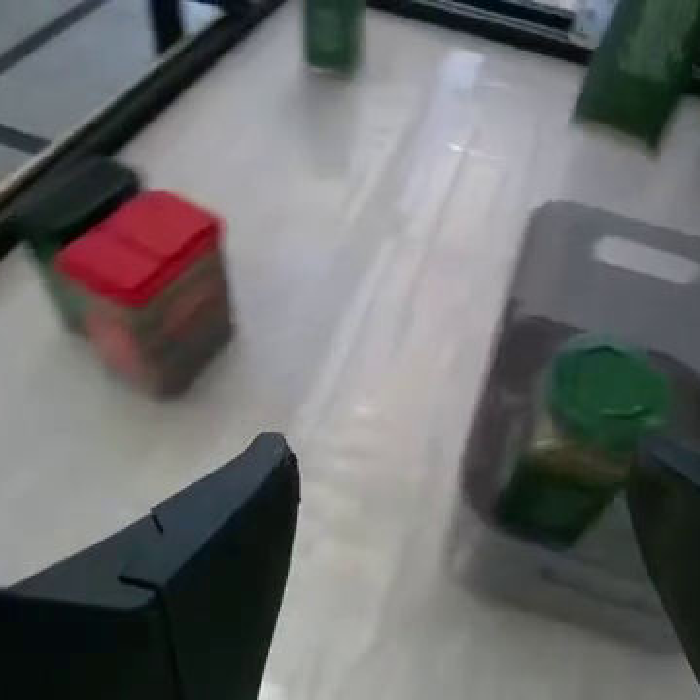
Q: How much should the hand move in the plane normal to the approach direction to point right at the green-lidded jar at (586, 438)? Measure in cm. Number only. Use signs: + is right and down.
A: (+5, +5)
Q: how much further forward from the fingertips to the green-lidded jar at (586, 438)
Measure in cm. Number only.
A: 10
